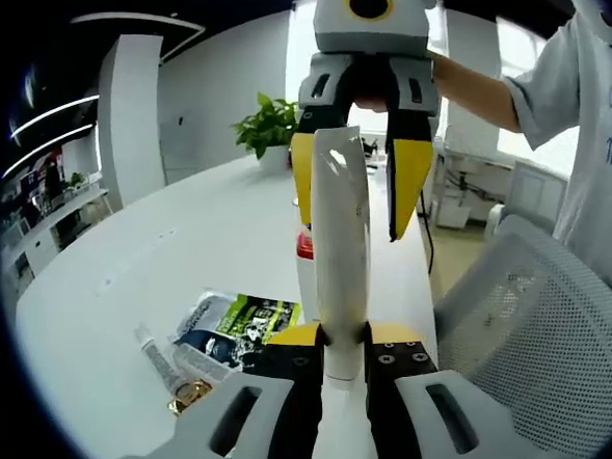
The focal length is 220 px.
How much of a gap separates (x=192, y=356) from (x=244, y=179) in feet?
2.75

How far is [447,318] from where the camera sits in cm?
22.4

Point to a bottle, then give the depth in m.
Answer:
[307,276], 0.190 m

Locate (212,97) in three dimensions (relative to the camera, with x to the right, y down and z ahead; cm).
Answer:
(-123.8, -163.8, 222.7)

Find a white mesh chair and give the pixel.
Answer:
(523, 327)

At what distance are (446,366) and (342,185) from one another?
0.861 feet

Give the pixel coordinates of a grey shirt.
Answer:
(606, 130)

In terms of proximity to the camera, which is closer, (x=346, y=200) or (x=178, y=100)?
(x=346, y=200)

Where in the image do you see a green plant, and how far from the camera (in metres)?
[267,130], 0.864 metres

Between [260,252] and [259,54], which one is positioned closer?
[260,252]

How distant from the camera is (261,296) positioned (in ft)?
1.00

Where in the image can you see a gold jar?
(190, 395)

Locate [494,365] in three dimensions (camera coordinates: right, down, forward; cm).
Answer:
(18.3, 14.1, 12.7)

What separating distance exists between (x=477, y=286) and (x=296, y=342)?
0.755 feet

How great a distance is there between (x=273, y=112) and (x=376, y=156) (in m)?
0.74

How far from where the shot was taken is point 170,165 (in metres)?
2.78

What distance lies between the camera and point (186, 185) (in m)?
0.95

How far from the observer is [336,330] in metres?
0.10

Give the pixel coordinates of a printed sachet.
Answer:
(232, 323)

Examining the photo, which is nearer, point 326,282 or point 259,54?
point 326,282

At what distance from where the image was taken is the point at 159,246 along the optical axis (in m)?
0.44

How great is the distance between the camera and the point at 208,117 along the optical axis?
2.36 meters

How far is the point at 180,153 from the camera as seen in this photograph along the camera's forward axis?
2667mm
